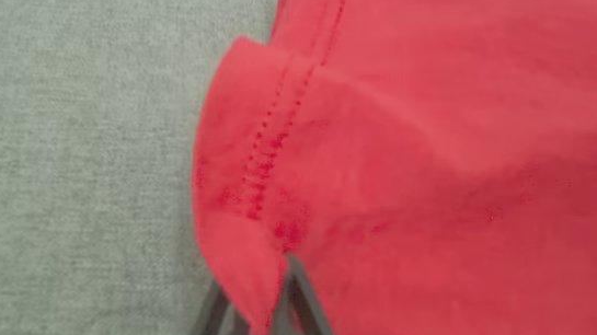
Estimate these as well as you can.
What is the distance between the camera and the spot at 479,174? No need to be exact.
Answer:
5 inches.
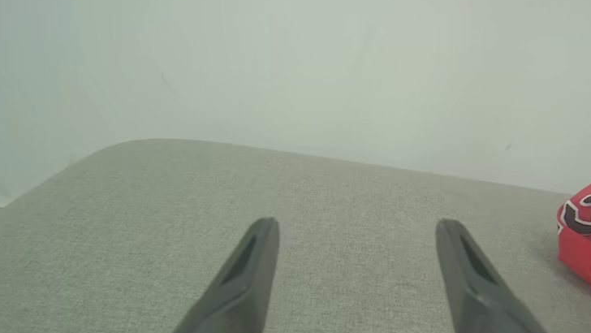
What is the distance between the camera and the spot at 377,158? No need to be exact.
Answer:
27 inches.
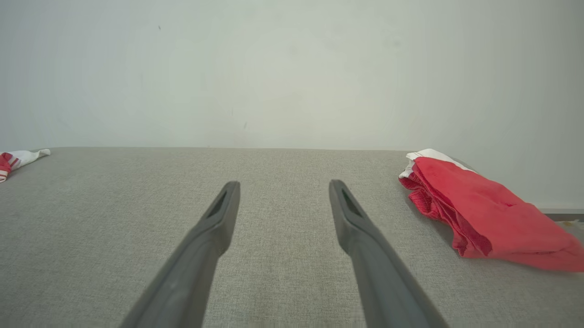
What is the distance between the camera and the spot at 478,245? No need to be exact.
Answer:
8 inches.
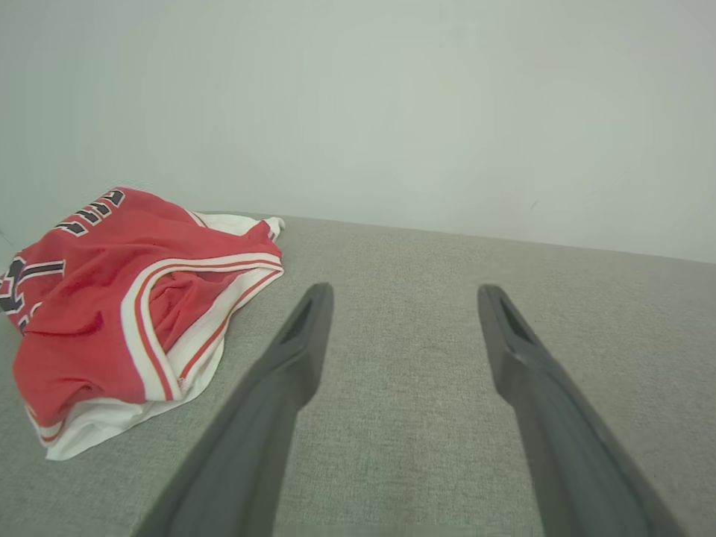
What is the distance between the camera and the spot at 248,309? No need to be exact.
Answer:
12 inches.
